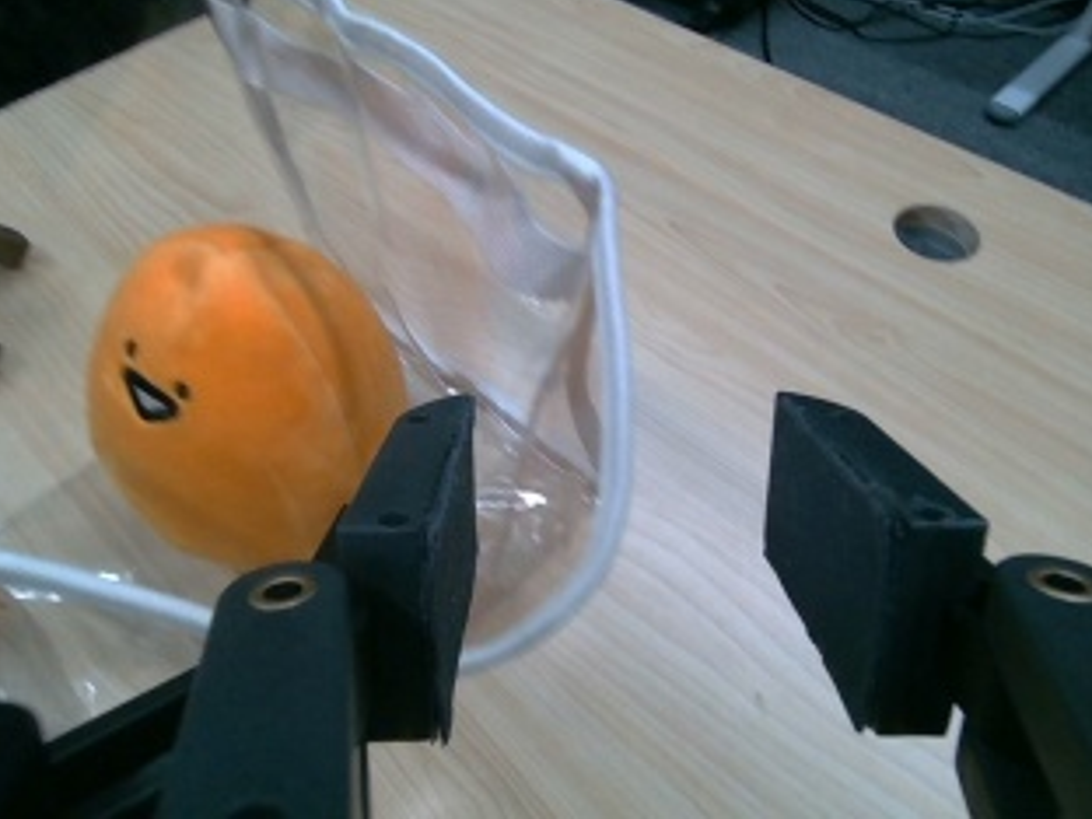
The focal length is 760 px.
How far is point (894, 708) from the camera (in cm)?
7.7
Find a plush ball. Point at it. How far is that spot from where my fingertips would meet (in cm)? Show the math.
Where the fingertips would meet: pixel (619, 443), depth ≈ 11.2 cm
Plush ball: pixel (239, 390), depth ≈ 24.4 cm
Forward = object depth - fingertip depth = 24.4 - 11.2 = 13.2 cm
Right of the fingertips ≈ -11.1 cm
Down from the fingertips ≈ -0.9 cm
Total distance = sqrt(forward^2 + right^2 + down^2) = sqrt(13.2^2 + (-11.1)^2 + (-0.9)^2) = 17.3 cm
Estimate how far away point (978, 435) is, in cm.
36.7
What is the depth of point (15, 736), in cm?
5.5
